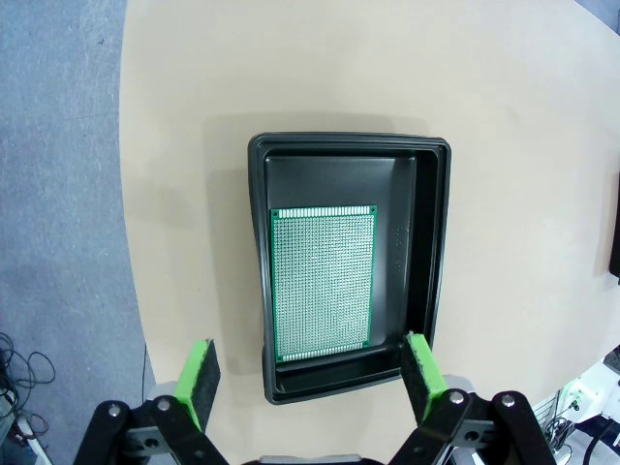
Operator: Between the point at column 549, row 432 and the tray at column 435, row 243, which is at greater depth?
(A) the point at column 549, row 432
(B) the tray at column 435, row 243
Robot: (A) the point at column 549, row 432
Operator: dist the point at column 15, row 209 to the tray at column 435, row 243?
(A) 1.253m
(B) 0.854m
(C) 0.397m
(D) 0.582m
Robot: (A) 1.253m
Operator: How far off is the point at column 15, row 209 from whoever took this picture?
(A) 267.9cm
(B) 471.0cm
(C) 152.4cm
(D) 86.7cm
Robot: (D) 86.7cm
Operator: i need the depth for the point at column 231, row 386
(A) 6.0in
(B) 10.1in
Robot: (B) 10.1in
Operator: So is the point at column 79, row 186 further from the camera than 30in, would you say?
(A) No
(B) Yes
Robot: (B) Yes
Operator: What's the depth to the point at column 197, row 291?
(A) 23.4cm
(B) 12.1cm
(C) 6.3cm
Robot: (A) 23.4cm
